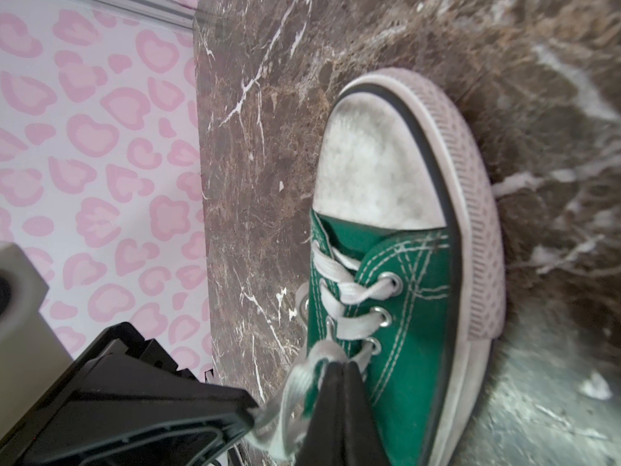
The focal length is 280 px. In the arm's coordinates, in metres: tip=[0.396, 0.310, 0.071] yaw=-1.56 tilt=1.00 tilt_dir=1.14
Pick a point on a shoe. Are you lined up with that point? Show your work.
Shoe: at (405, 291)
Spot straight below the gripper: (399, 348)
Error right in the image ~ 0.005 m
Error up in the image ~ 0.025 m
Image right, in the arm's axes = (cos(yaw), sin(yaw)) = (cos(-1.56), sin(-1.56)) = (0.011, -1.000)
Image up, in the arm's axes = (-sin(yaw), cos(yaw)) = (1.000, 0.011)
Move = error right * image right + error up * image up = 0.005 * (0.011, -1.000) + 0.025 * (1.000, 0.011) = (0.025, -0.005) m
Goal = tip + move = (0.396, 0.310) + (0.025, -0.005) = (0.421, 0.305) m
Length of the move = sqrt(0.025**2 + (-0.005)**2) = 0.025 m
Lined up (within 0.02 m)? 0.025 >= 0.02, so no
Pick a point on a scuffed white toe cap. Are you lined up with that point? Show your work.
Scuffed white toe cap: at (374, 185)
Spot straight below the gripper: (399, 348)
Error right in the image ~ -0.002 m
Error up in the image ~ 0.061 m
Image right, in the arm's axes = (cos(yaw), sin(yaw)) = (cos(-1.56), sin(-1.56)) = (0.011, -1.000)
Image up, in the arm's axes = (-sin(yaw), cos(yaw)) = (1.000, 0.011)
Move = error right * image right + error up * image up = -0.002 * (0.011, -1.000) + 0.061 * (1.000, 0.011) = (0.061, 0.003) m
Goal = tip + move = (0.396, 0.310) + (0.061, 0.003) = (0.457, 0.313) m
Length of the move = sqrt(0.061**2 + 0.003**2) = 0.061 m
Lined up (within 0.02 m)? 0.061 >= 0.02, so no
